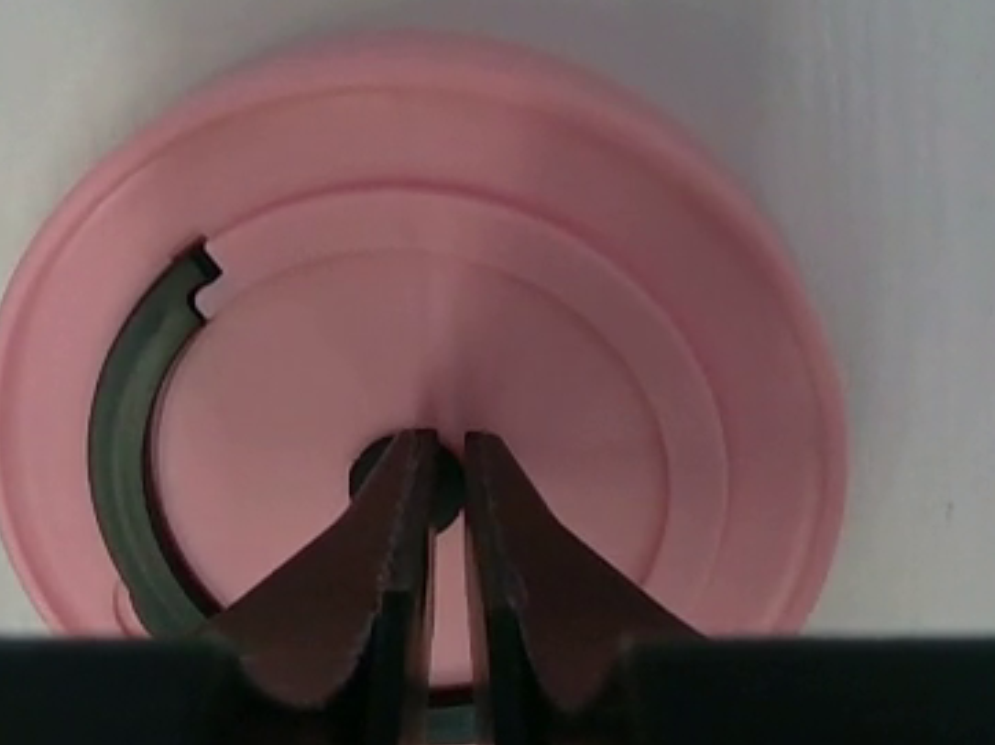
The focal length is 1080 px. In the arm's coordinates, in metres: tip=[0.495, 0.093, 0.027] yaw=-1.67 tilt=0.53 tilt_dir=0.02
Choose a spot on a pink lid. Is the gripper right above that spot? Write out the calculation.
Pink lid: pixel (457, 237)
Spot straight below the gripper: (455, 404)
Offset right in the image ~ 0.001 m
Offset up in the image ~ 0.030 m
Image right, in the arm's axes = (cos(yaw), sin(yaw)) = (cos(-1.67), sin(-1.67)) = (-0.099, -0.995)
Image up, in the arm's axes = (-sin(yaw), cos(yaw)) = (0.995, -0.099)
Move = offset right * image right + offset up * image up = 0.001 * (-0.099, -0.995) + 0.030 * (0.995, -0.099) = (0.030, -0.004) m
Goal = tip + move = (0.495, 0.093) + (0.030, -0.004) = (0.525, 0.089) m
Distance to move = sqrt(0.030**2 + (-0.004)**2) = 0.030 m
Lined up (within 0.02 m)? 0.030 >= 0.02, so no
